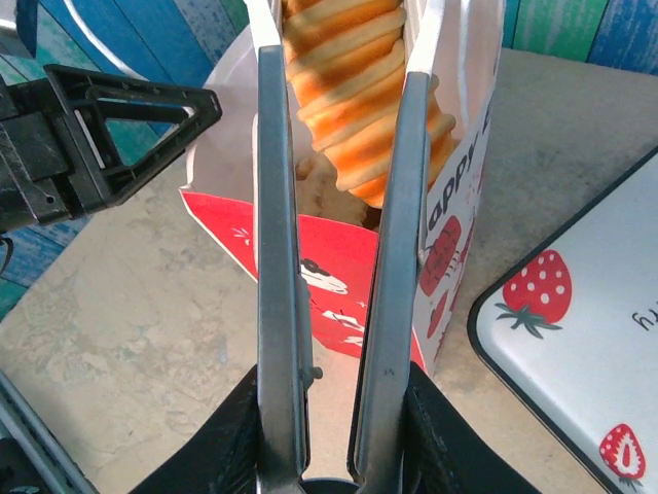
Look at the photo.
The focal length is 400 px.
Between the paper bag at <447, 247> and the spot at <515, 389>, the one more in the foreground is the paper bag at <447, 247>.
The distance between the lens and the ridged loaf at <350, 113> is 6 inches.
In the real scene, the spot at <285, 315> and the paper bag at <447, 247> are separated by 6 inches, point to point.
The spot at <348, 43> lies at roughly 6 inches from the camera.
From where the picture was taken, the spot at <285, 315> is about 3 inches away.
